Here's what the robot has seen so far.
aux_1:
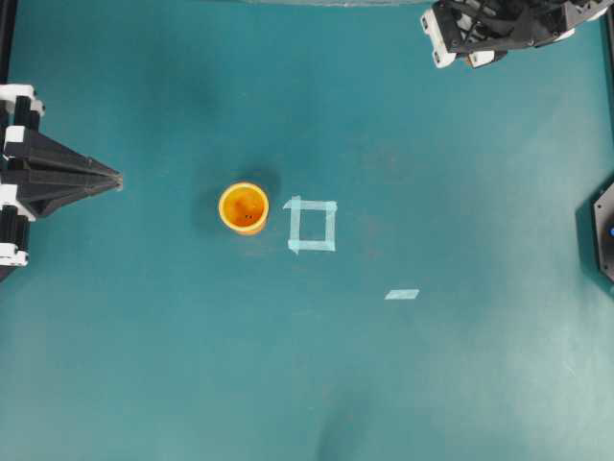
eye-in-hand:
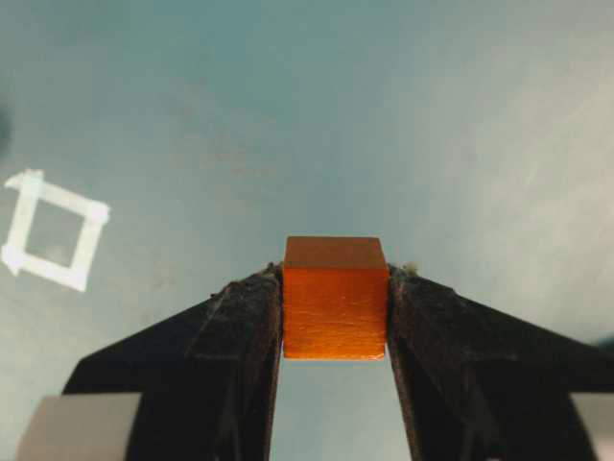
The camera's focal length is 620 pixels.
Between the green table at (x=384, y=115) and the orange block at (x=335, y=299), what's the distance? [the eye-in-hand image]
280 mm
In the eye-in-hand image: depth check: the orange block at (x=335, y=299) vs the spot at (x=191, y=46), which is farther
The spot at (x=191, y=46)
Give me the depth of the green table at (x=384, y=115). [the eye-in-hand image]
397 mm
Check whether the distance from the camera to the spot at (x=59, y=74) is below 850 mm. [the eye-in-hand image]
Yes
